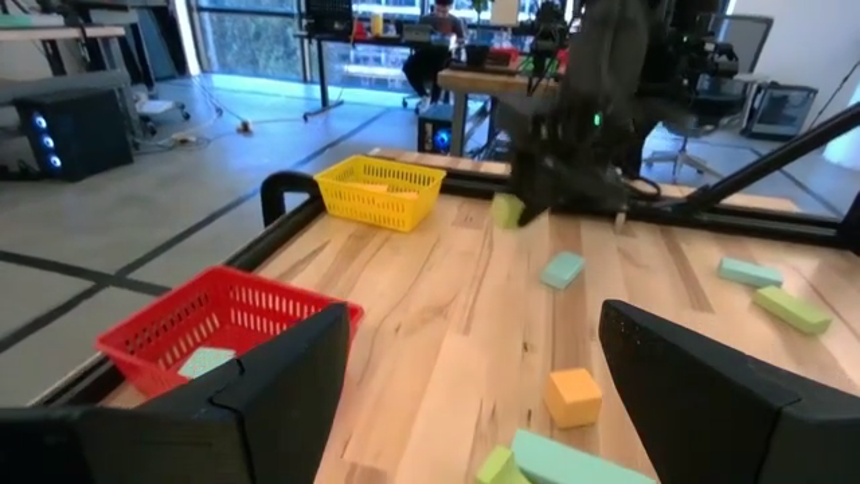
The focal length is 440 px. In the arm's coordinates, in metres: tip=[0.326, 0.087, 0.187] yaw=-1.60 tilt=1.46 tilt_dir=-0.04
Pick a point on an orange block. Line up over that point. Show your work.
Orange block: pixel (571, 394)
Where the gripper would land: below the image
Gap right in the image ≈ 0.097 m
Gap up in the image ≈ 0.143 m
Image right, in the arm's axes = (cos(yaw), sin(yaw)) = (cos(-1.60), sin(-1.60)) = (-0.029, -1.000)
Image up, in the arm's axes = (-sin(yaw), cos(yaw)) = (1.000, -0.029)
Move = gap right × image right + gap up × image up = 0.097 × (-0.029, -1.000) + 0.143 × (1.000, -0.029) = (0.140, -0.101) m
New position = tip + move = (0.326, 0.087) + (0.140, -0.101) = (0.466, -0.014) m
Length of the move = √(0.140² + (-0.101)²) = 0.173 m
Lined up before the move (within 0.02 m)? 0.173 ≥ 0.02, so no
